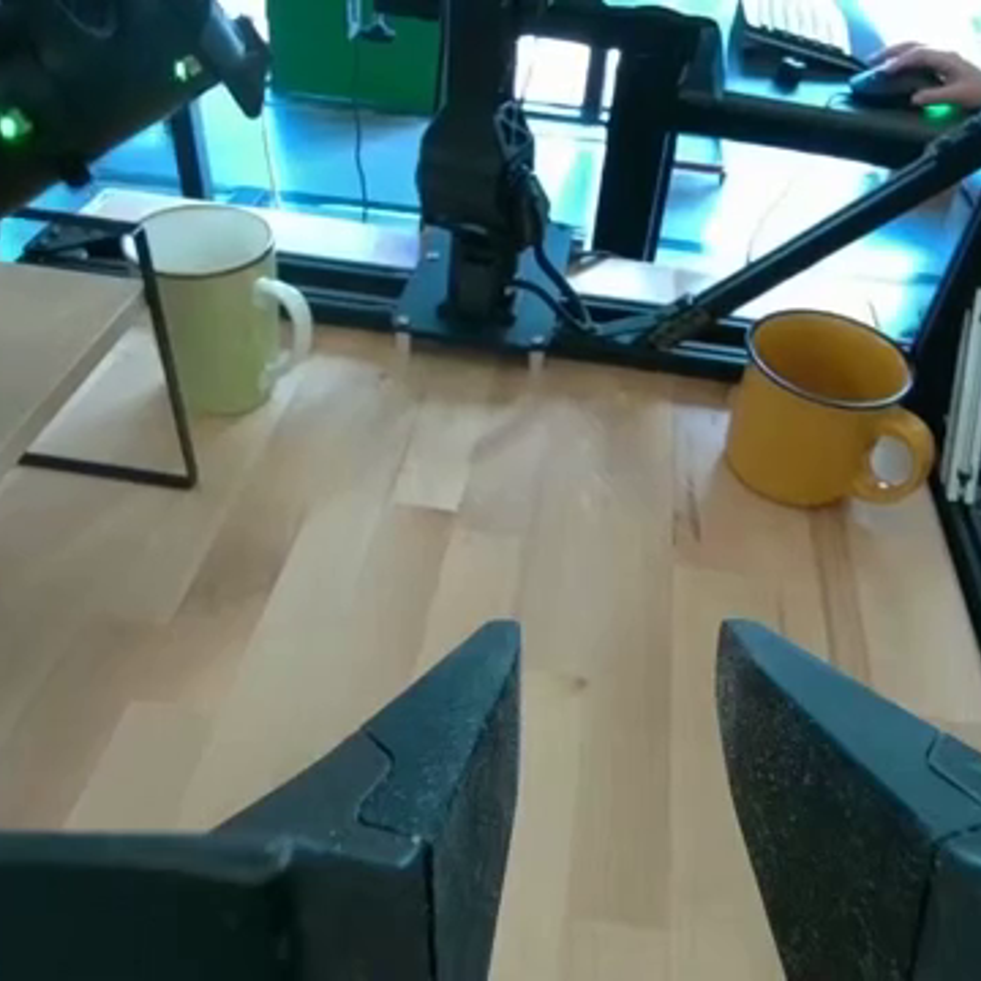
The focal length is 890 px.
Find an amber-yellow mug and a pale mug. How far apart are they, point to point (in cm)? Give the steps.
Amber-yellow mug: at (794, 423), depth ≈ 57.8 cm
Pale mug: at (213, 249), depth ≈ 56.8 cm
Gap in the image plane ≈ 39.3 cm
Depth gap = 57.8 − 56.8 = 1.0 cm
Distance = √(gap in the image plane² + depth gap²) = √(39.3² + 1.0²) = 39.3 cm
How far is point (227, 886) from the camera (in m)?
0.04
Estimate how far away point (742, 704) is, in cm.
9.5
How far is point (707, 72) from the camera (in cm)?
104.1
